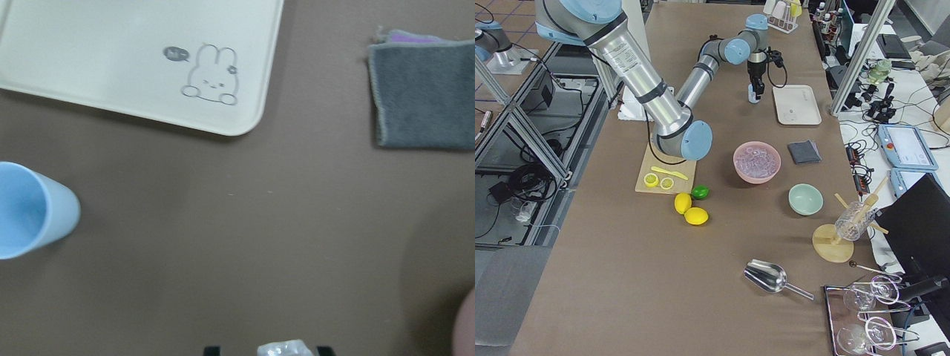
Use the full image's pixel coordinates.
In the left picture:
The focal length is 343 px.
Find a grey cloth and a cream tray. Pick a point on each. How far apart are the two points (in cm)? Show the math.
Grey cloth: pixel (426, 92), depth: about 37.2 cm
Cream tray: pixel (132, 51), depth: about 37.3 cm
Gap in the image plane: about 32.1 cm
Depth gap = 37.3 - 37.2 = 0.1 cm
Total distance = sqrt(gap in the image plane^2 + depth gap^2) = sqrt(32.1^2 + 0.1^2) = 32.1 cm
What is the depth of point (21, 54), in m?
0.368
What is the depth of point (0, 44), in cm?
36.8
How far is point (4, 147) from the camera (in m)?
0.356
